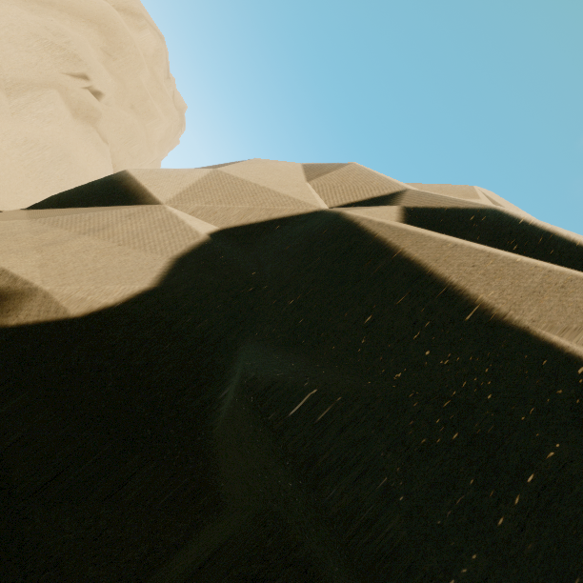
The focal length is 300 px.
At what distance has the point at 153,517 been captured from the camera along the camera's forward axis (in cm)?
153

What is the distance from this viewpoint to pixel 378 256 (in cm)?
161

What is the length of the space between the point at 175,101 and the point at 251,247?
8.92 metres

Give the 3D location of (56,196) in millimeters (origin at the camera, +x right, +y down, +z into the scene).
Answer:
(-2359, -952, 3060)

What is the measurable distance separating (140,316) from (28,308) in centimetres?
74

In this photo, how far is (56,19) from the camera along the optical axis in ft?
18.0

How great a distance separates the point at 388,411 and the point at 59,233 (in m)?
2.63

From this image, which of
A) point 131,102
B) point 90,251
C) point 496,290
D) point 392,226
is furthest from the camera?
point 131,102

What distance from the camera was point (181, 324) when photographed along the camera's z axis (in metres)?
1.74

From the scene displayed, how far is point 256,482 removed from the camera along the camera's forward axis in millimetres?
1266

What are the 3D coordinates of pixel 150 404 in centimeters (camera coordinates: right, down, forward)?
(-77, 62, 165)

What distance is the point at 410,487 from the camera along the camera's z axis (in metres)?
0.91

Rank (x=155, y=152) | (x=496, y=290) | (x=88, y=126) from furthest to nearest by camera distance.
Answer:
1. (x=155, y=152)
2. (x=88, y=126)
3. (x=496, y=290)

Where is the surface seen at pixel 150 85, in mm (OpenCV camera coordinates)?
(-3523, -5133, 7643)

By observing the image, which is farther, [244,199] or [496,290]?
[244,199]

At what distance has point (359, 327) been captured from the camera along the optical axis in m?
1.37

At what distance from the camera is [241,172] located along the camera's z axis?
3055mm

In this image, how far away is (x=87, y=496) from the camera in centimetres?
160

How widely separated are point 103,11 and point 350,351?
8.60 m

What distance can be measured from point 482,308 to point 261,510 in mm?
1190

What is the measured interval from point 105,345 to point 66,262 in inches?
29.3

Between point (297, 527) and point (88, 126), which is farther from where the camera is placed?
point (88, 126)

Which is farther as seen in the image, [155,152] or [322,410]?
[155,152]
